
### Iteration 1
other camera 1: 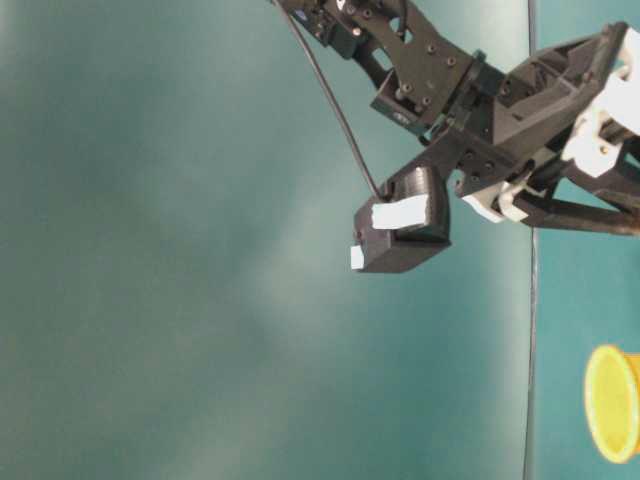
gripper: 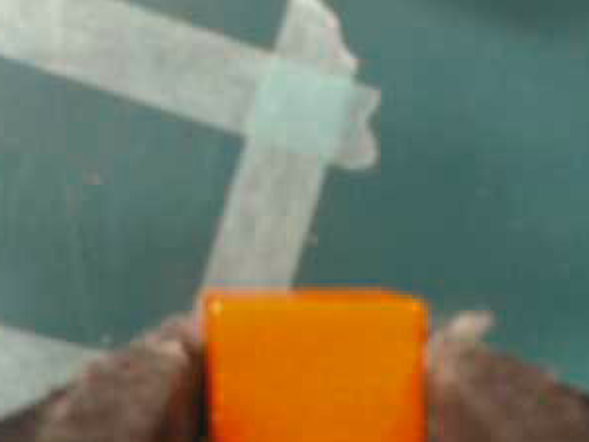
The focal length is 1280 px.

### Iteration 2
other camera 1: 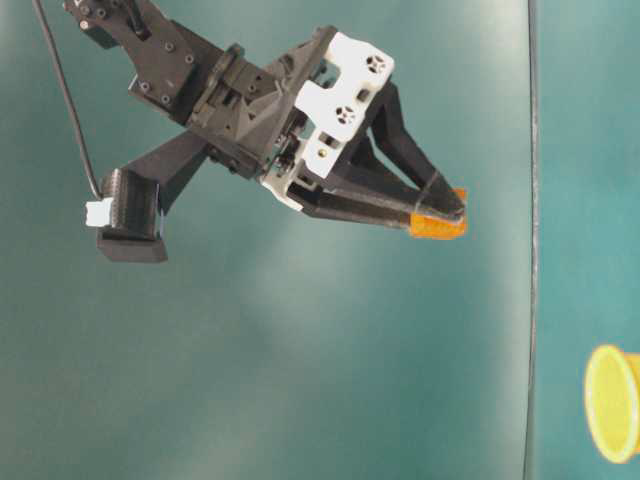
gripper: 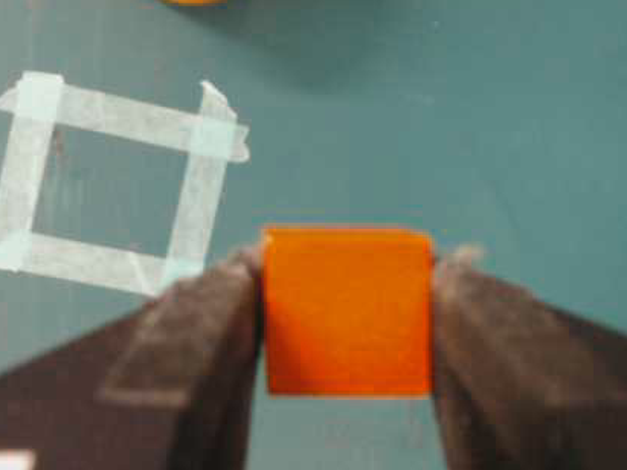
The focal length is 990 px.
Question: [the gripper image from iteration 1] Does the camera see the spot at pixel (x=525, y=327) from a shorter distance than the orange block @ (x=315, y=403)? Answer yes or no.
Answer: no

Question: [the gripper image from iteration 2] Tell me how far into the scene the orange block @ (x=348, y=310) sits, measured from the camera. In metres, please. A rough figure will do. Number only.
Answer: 0.14

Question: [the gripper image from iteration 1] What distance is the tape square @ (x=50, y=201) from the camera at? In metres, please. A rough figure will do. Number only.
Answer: 0.16

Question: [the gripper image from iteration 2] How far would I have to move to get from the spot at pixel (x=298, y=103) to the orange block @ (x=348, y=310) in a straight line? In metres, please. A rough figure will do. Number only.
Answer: 0.17

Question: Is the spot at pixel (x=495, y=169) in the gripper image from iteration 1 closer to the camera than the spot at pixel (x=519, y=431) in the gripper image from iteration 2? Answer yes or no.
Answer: no

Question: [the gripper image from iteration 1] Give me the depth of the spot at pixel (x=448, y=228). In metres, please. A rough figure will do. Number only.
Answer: 0.18

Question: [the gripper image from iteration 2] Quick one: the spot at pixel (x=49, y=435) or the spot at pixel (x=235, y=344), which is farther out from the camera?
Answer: spot at pixel (x=235, y=344)

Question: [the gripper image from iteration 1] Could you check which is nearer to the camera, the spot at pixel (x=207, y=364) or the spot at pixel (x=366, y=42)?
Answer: spot at pixel (x=207, y=364)

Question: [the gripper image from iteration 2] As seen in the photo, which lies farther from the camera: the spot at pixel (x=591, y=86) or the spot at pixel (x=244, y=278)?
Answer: spot at pixel (x=591, y=86)

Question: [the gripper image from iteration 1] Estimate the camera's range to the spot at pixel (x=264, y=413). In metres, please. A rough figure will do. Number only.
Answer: 0.14

